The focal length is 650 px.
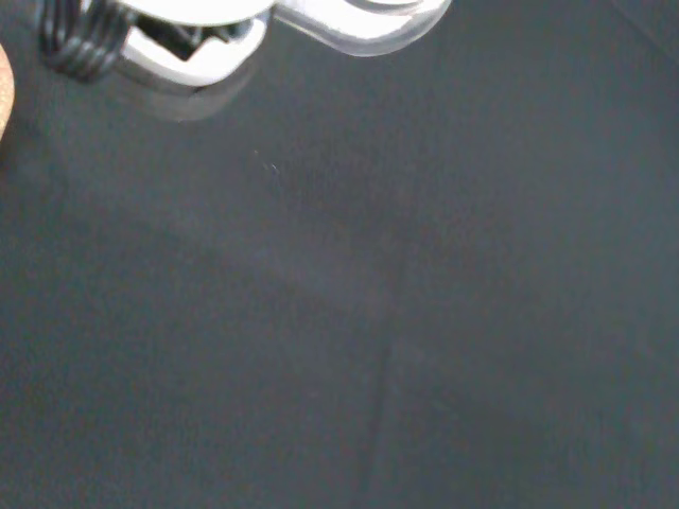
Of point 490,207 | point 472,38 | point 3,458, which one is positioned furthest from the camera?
point 472,38

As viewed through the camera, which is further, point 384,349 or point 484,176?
point 484,176

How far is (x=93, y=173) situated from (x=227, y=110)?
3.33 inches

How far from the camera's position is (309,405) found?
1.107 feet

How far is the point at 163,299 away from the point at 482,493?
225 millimetres

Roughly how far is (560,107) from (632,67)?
6.04 inches

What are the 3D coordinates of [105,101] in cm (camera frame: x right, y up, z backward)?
(-11.4, 7.5, -31.5)

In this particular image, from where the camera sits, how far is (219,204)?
0.336 m

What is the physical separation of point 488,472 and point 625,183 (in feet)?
1.034

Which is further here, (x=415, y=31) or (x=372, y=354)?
(x=415, y=31)

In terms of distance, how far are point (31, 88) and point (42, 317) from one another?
10.5cm

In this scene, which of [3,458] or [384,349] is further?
[384,349]

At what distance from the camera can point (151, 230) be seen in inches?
12.26

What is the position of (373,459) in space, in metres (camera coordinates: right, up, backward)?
(0.017, -0.111, -0.352)

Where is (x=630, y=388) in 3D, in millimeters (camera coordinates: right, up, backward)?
(224, -104, -510)

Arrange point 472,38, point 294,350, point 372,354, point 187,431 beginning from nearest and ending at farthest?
1. point 187,431
2. point 294,350
3. point 372,354
4. point 472,38

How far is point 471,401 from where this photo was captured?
0.406 m

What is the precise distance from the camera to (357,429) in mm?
351

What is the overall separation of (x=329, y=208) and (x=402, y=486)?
162 millimetres

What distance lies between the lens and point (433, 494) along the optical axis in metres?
0.370

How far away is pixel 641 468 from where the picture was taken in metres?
0.491

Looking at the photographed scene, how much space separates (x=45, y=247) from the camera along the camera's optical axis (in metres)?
0.281

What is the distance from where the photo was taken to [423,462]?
37.1 centimetres
